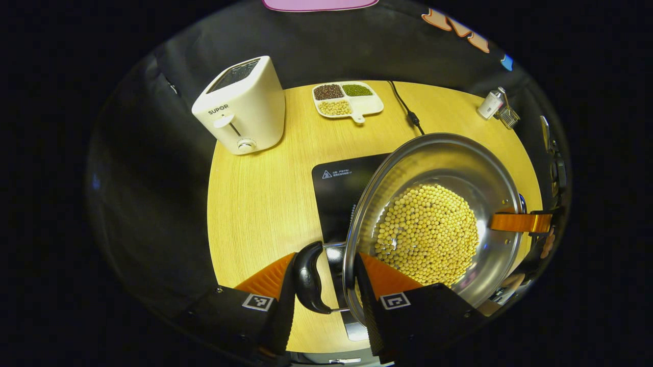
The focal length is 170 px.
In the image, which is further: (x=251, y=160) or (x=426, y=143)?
(x=251, y=160)

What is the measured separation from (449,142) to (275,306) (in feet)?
0.769

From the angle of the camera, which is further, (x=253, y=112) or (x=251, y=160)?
(x=251, y=160)

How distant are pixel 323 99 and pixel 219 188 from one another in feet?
1.020

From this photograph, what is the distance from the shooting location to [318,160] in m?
0.278

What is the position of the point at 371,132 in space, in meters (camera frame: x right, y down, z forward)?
(0.087, -0.120, 0.290)

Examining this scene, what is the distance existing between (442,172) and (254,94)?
11.36 inches

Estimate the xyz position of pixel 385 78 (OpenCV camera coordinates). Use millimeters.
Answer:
(178, -373, 361)

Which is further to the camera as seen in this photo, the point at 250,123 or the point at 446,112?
the point at 446,112

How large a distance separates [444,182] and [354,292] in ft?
0.651

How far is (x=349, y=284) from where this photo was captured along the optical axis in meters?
0.112

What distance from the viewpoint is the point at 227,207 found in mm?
261

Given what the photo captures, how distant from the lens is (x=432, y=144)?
14.7 centimetres

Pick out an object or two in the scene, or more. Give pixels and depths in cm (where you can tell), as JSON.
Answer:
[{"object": "divided white dish", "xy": [347, 99], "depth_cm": 31.1}, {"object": "little clear container", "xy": [508, 116]}, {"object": "cream toaster", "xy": [240, 107], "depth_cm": 18.3}, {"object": "black induction cooktop", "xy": [339, 196]}, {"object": "black side handle", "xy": [307, 278], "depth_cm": 11.8}, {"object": "black power cord", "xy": [409, 113]}]

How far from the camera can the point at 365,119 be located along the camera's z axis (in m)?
0.305

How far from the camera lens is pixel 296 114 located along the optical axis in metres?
0.327

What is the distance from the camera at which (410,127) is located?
0.290 m

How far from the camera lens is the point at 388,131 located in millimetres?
286
